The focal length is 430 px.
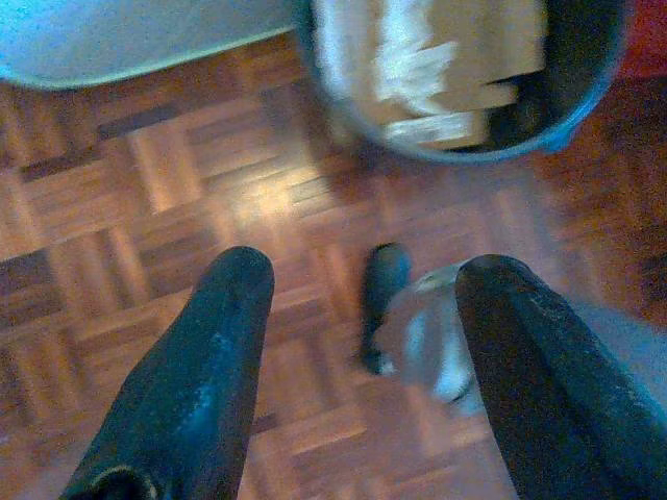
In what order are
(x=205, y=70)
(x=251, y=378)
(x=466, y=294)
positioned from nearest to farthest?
(x=251, y=378) → (x=466, y=294) → (x=205, y=70)

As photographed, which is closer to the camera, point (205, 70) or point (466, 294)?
point (466, 294)

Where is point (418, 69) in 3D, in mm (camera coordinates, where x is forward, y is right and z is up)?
(442, 88, 191)

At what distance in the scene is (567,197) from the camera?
610 millimetres

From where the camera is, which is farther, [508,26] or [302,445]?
[302,445]

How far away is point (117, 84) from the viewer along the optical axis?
592 mm

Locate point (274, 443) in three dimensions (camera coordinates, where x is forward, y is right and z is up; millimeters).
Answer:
(611, -87, -281)

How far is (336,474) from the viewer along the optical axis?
0.61 meters

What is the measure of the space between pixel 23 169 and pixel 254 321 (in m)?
0.68

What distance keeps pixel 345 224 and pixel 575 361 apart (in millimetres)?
550

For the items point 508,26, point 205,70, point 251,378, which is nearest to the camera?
point 251,378

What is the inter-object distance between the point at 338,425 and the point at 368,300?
7.53 inches

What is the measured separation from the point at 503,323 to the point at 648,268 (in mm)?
680

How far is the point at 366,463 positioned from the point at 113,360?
398 mm

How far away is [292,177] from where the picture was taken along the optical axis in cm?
60.7

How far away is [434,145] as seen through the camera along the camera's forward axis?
1.434ft

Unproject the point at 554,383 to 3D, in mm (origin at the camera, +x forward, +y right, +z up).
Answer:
(61, 32, -20)

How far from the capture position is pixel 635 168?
0.61 meters

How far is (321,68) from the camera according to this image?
0.37 metres

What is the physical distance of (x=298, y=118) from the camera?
23.77 inches

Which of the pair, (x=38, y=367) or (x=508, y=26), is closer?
(x=508, y=26)

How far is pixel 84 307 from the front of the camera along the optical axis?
608 millimetres

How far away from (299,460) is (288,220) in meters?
0.35
